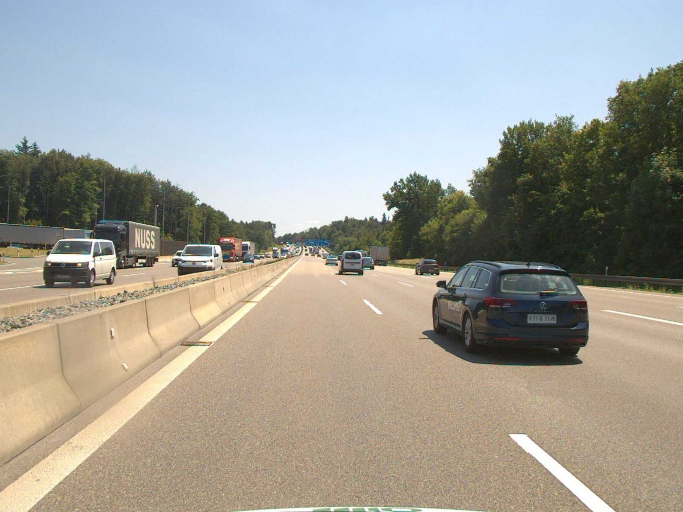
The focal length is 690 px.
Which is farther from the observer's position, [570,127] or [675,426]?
[570,127]

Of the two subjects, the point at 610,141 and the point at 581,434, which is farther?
the point at 610,141

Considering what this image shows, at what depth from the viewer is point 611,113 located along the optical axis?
5143cm

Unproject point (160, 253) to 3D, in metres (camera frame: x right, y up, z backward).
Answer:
(-19.59, 0.25, -74.44)

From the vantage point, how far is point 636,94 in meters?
53.0

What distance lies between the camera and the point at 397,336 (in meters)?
13.3

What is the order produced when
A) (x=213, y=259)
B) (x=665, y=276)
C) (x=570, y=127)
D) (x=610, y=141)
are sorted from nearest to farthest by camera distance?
1. (x=213, y=259)
2. (x=665, y=276)
3. (x=610, y=141)
4. (x=570, y=127)

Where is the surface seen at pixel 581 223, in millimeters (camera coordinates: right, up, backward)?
(21847, 2834, -63076)

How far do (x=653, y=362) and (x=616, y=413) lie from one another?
4.01 m

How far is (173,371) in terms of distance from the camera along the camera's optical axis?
8933 millimetres

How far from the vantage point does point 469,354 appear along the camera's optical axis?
36.4 ft

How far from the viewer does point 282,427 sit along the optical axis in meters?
6.15

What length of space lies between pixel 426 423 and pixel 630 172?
54369 mm

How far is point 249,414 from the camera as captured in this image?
6.64m

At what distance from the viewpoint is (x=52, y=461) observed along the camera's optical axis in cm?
507

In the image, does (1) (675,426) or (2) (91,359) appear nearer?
(1) (675,426)

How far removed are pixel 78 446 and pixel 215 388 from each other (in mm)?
2591

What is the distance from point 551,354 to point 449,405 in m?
2.22

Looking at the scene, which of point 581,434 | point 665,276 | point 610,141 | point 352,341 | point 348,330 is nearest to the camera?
point 581,434

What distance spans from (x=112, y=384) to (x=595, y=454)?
4976mm

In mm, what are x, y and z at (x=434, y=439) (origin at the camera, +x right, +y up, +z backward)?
(782, -1472, -5819)

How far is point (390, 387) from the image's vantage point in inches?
320

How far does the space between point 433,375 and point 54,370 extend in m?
4.76
